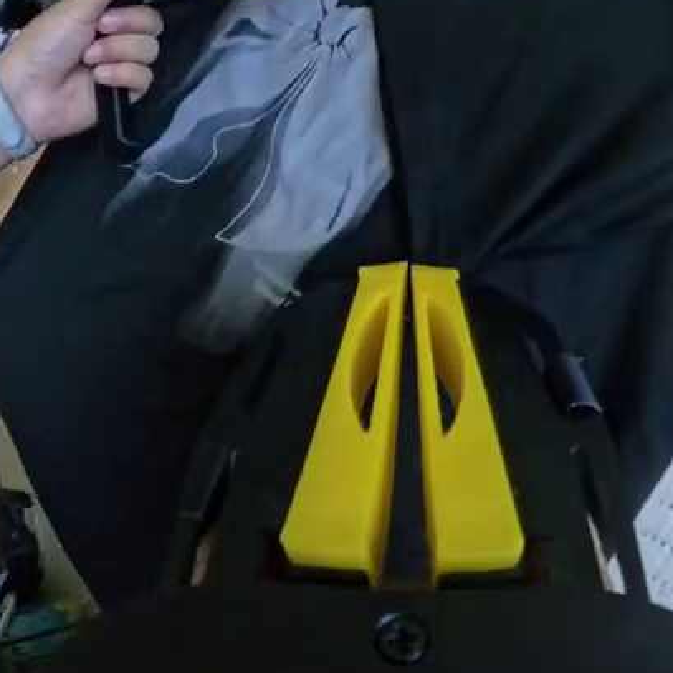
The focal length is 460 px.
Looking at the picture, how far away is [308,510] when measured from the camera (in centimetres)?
6.8

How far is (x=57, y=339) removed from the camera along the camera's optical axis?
0.955ft

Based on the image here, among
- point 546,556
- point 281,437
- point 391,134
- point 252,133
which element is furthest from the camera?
point 252,133

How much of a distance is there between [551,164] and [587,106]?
0.110ft

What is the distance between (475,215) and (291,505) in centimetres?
14.0

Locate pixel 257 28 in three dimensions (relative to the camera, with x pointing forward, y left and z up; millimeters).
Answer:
(262, 58, 198)

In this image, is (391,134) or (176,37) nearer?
(391,134)

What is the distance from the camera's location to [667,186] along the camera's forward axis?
0.139 meters

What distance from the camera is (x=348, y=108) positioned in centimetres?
21.2

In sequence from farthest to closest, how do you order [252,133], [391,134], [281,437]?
1. [252,133]
2. [391,134]
3. [281,437]

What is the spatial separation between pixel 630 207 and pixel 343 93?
15.0cm

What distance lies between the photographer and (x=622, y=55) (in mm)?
152

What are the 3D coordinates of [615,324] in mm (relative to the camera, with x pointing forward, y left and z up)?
(147, -100, 2)

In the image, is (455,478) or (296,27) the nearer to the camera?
(455,478)

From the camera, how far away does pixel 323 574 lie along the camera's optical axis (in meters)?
0.063

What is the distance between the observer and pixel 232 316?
222mm

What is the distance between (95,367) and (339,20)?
0.252 meters

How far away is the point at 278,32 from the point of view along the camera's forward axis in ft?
0.824

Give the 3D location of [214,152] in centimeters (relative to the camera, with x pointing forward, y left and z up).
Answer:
(25.1, 7.3, 10.3)

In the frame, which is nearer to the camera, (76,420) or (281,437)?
(281,437)

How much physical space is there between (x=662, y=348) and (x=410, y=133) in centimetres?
13.8

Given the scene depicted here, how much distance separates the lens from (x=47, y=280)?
310 mm

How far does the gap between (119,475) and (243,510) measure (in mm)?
215
